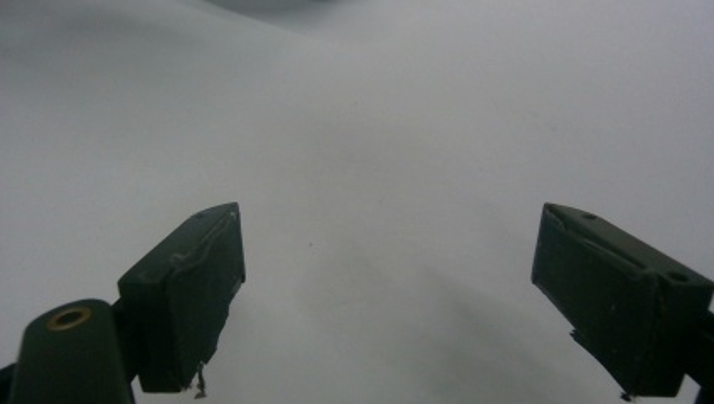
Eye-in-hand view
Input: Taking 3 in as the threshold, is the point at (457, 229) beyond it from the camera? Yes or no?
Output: Yes
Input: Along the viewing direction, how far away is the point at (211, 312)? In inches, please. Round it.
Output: 3
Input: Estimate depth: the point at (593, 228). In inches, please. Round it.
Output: 3
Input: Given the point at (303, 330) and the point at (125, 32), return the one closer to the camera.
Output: point at (303, 330)
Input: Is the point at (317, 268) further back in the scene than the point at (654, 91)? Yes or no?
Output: No
